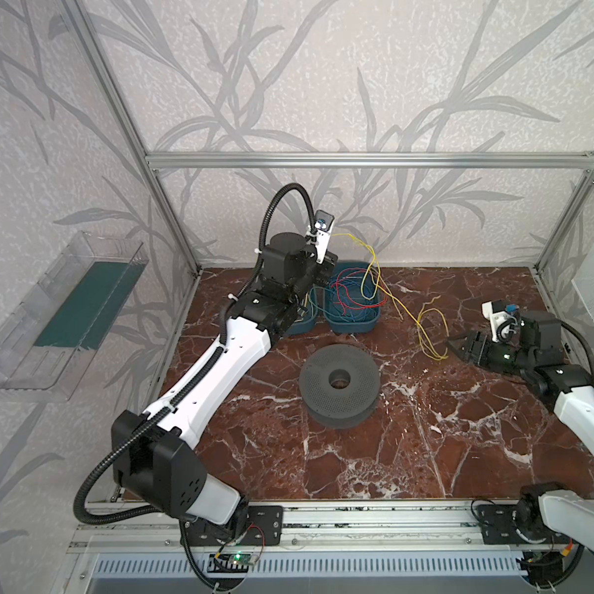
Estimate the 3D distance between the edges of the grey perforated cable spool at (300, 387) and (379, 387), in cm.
19.1
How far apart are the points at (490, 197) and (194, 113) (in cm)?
83.3
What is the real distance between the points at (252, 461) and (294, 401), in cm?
16.6
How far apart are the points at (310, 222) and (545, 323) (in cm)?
43.3
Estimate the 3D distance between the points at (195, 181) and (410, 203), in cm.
62.3
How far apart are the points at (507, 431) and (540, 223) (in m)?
0.660
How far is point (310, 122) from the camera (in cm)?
90.9
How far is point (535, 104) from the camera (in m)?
0.883
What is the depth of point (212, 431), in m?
0.881
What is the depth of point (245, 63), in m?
0.813
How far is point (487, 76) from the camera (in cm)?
83.8
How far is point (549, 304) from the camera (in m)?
1.176
